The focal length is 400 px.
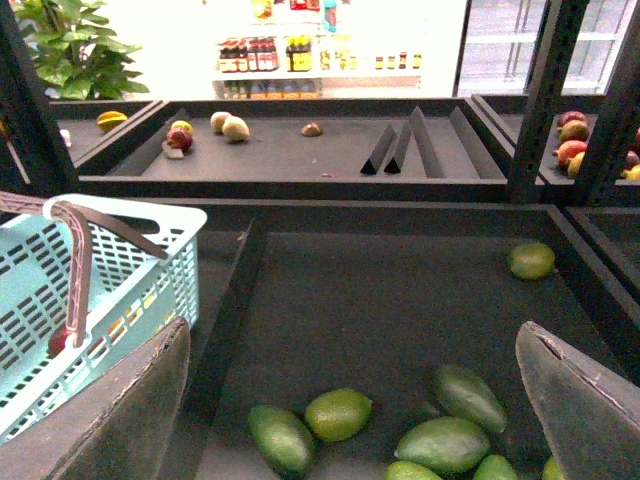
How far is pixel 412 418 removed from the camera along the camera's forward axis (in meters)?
0.513

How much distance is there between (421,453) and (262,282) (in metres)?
0.431

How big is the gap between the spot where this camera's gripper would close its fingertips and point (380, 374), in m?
0.513

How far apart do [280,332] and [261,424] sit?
0.201 meters

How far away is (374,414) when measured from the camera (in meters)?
0.525

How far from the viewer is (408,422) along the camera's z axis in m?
0.510

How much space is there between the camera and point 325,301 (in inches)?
28.29

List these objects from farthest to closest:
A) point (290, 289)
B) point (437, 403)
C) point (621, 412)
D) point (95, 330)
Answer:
point (290, 289)
point (437, 403)
point (95, 330)
point (621, 412)

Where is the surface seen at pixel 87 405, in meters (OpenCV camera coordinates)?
(-0.040, 0.028, 0.068)

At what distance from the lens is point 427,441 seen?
0.434 m

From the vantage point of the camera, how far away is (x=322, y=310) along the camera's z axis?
0.701 meters

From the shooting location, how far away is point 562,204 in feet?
2.815

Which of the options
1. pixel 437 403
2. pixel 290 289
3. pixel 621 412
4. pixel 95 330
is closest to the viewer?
pixel 621 412

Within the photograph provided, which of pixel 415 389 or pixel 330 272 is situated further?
pixel 330 272

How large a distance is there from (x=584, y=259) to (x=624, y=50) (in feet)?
1.190

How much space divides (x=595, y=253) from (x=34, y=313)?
0.946 m

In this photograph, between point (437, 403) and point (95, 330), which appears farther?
point (437, 403)

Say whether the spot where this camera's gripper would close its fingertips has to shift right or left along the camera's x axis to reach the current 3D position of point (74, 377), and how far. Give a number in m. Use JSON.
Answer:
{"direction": "left", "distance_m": 0.245}

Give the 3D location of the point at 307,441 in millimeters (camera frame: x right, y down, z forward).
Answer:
(-15, 228, 459)

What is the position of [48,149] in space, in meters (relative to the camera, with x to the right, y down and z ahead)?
(-0.593, -0.208, 0.861)

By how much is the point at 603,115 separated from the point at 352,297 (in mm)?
589

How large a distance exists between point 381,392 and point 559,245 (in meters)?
0.478

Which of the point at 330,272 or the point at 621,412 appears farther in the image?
the point at 330,272

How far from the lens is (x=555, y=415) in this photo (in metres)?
0.085

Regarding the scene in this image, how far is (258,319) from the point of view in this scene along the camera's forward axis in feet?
2.240

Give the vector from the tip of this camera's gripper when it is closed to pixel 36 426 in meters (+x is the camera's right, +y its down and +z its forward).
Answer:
(-0.054, 0.007, -0.037)

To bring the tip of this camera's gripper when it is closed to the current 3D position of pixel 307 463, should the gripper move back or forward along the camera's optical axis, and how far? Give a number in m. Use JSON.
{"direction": "forward", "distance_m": 0.344}
